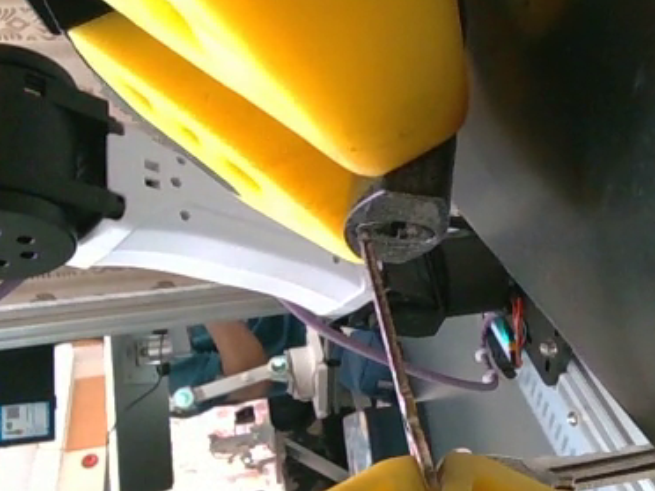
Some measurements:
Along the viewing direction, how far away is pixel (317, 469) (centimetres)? 353.2
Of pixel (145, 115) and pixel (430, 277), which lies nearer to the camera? pixel (145, 115)
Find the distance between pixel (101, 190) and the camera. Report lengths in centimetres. 33.2
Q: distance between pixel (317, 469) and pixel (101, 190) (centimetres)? 340.2
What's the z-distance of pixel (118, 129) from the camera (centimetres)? 36.2
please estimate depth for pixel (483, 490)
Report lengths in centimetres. 8.0
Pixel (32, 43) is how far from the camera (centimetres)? 69.9
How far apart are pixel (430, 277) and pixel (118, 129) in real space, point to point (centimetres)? 23.8
